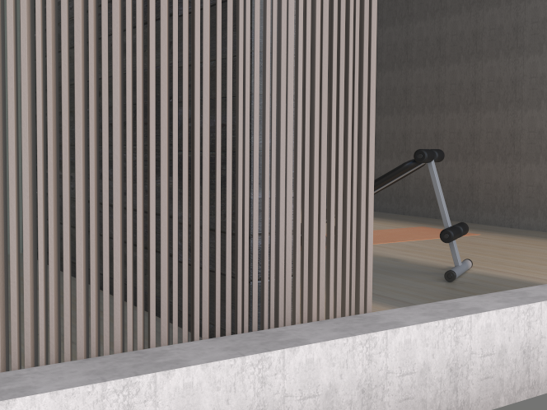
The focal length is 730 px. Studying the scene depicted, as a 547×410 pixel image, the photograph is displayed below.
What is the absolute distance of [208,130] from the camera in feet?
6.12

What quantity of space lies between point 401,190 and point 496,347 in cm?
598

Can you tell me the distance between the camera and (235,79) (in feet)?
8.56

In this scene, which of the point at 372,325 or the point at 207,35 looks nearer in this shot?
the point at 207,35

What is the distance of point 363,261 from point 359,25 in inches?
27.7

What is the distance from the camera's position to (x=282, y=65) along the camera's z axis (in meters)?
1.97

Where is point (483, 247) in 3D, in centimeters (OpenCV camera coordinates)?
(160, 33, 550)

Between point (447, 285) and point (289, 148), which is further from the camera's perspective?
point (447, 285)

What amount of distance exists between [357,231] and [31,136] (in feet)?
3.24

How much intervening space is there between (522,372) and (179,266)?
1423mm

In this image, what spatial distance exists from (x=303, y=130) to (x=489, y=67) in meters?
5.44

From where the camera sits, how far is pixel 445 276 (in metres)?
4.07

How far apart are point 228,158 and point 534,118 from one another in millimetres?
5350

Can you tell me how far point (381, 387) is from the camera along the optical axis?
1.97 metres

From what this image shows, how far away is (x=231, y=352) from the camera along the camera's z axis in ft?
5.77

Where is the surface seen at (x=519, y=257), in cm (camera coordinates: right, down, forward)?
(172, 37, 501)

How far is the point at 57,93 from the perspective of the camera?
1.70m

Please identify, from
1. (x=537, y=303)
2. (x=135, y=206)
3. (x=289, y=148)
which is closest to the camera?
(x=289, y=148)

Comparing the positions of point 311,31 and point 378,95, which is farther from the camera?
point 378,95

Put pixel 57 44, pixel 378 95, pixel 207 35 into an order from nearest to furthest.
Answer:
pixel 57 44, pixel 207 35, pixel 378 95

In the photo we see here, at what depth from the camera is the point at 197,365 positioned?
1.66 metres

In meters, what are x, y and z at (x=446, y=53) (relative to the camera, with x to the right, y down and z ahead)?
(1.80, -1.57, 7.46)

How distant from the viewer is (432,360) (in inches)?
81.5
